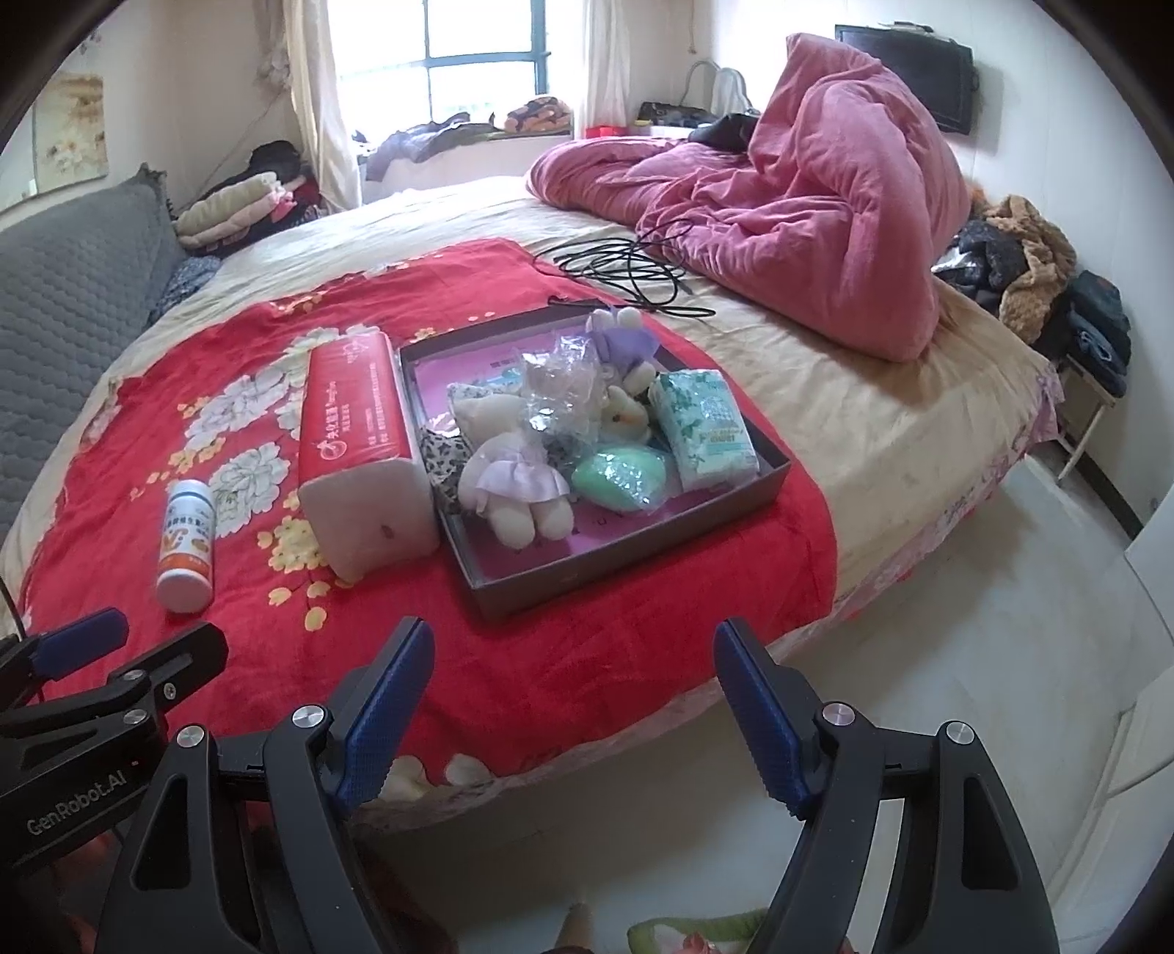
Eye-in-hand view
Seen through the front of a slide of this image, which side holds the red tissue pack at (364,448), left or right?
Left.

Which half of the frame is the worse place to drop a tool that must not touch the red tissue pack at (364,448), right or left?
Left.

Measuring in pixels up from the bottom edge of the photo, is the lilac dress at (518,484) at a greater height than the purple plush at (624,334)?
No.

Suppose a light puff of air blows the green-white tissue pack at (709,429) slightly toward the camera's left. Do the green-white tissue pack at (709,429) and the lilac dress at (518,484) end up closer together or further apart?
Closer together.

